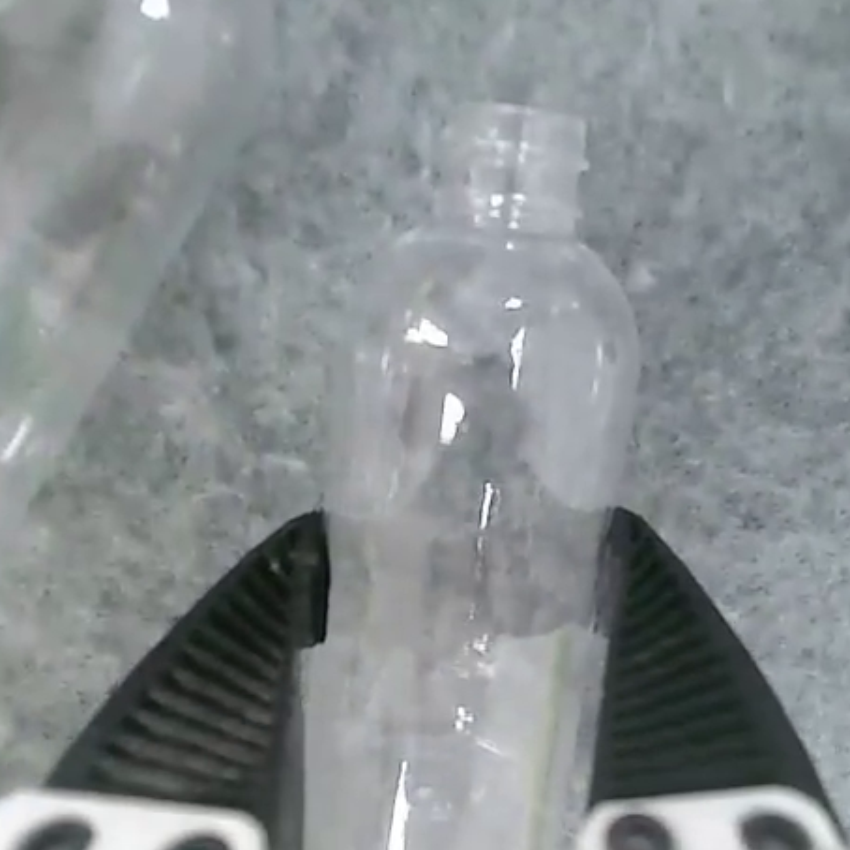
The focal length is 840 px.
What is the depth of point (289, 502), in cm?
13.5
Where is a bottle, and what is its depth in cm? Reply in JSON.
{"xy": [487, 371], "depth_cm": 12.5}
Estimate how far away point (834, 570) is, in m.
0.152
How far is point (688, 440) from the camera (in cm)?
14.1
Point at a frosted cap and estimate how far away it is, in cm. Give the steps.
Position in the image: (525, 130)
Opposite edges: (450, 119), (585, 141)
Size in the image = √((585 − 450)² + (141 − 119)²) = 137 px
Real size ≈ 2.0 cm
Distance = focal length × real size ÷ size in the image = 840 × 2.0 ÷ 137 = 12.3 cm
